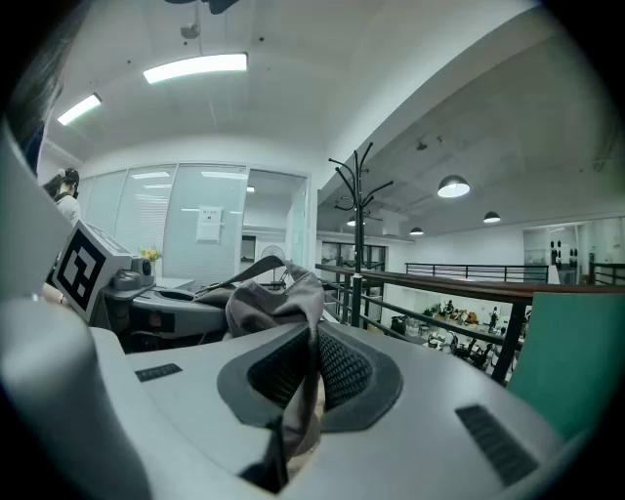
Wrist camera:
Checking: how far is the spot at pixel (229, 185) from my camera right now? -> 1.84 meters
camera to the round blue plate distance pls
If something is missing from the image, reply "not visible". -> not visible
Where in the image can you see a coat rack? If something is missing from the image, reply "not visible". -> (358, 210)
